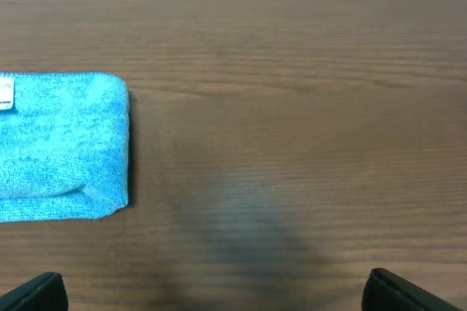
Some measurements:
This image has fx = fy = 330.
How should the gripper move sideways to line up with the blue cloth near (x=24, y=164): to the left or to the right?
[a] right [b] left
Answer: b
Would 200 millimeters of travel straight ahead put the fingertips short of the blue cloth near (x=24, y=164)?
[a] No [b] Yes
Answer: a
